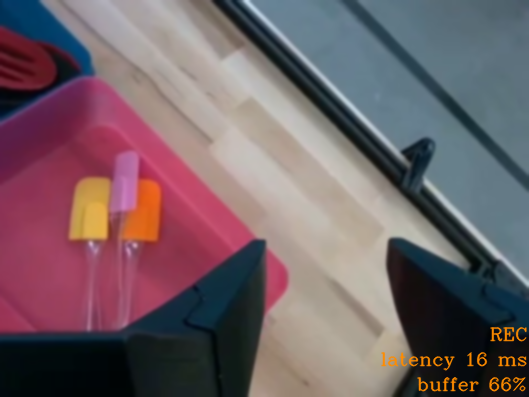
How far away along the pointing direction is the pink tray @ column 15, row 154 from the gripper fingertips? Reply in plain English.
Projected onto the approach axis, the distance from the fingertips to the pink tray @ column 15, row 154 comes to 0.207 m.
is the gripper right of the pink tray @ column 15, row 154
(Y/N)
Y
